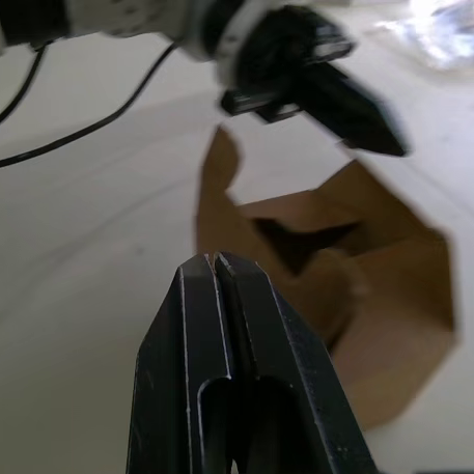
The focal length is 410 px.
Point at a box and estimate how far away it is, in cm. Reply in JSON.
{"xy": [343, 272], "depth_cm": 11.0}
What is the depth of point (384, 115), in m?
0.212
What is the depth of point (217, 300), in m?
0.072
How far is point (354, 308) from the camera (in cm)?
10.6
